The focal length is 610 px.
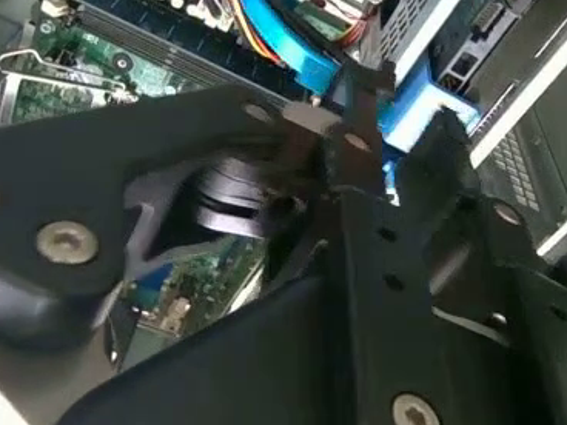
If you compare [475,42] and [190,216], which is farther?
[475,42]

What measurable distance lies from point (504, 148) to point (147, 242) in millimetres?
217

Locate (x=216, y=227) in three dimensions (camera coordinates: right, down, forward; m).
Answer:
(-0.011, 0.002, 0.106)

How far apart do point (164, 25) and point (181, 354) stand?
27.3 centimetres

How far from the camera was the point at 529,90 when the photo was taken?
186mm

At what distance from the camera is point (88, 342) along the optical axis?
73mm

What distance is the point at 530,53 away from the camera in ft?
0.591

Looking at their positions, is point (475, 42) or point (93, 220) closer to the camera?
point (93, 220)

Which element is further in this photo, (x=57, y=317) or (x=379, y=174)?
(x=379, y=174)

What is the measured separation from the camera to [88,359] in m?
0.072

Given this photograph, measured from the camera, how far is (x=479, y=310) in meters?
0.099

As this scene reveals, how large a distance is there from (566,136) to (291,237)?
0.205 meters

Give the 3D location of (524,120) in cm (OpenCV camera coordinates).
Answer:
(12.3, -4.6, 29.8)

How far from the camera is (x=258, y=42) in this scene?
29.2 centimetres

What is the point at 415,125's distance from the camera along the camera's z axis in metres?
0.198

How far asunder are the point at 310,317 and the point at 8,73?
1.018 feet

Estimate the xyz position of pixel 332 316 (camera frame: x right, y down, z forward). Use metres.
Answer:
(0.006, 0.013, 0.080)

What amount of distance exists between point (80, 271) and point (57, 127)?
2.7 centimetres

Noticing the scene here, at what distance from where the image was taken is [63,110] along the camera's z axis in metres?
0.383

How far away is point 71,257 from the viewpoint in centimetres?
7.0

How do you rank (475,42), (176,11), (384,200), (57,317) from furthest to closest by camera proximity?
(176,11) > (475,42) > (384,200) > (57,317)

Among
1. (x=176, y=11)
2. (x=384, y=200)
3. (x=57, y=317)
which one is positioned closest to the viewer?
(x=57, y=317)
